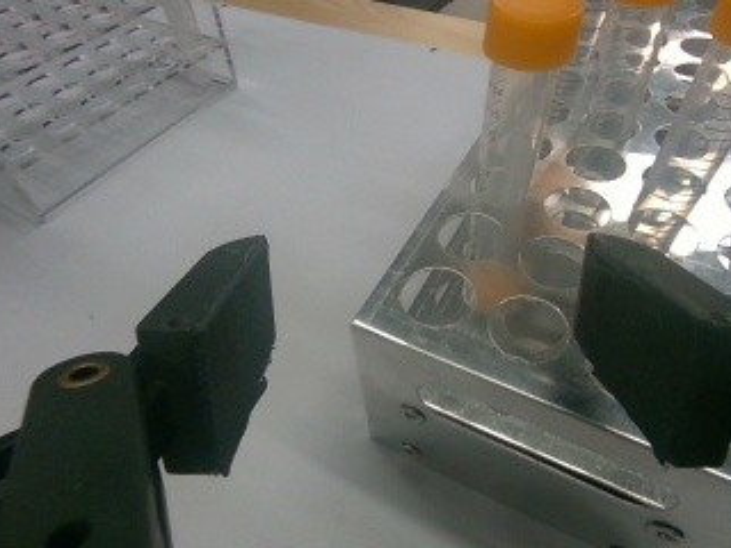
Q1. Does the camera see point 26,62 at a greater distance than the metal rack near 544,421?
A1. Yes

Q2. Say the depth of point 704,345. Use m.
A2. Its depth is about 0.067 meters.

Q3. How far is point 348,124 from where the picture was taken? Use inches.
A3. Its depth is about 12.1 inches.

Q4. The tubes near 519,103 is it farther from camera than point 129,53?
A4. No

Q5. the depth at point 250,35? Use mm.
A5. It's 393 millimeters away.

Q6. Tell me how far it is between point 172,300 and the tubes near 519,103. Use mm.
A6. Roughly 91 millimeters in a straight line.

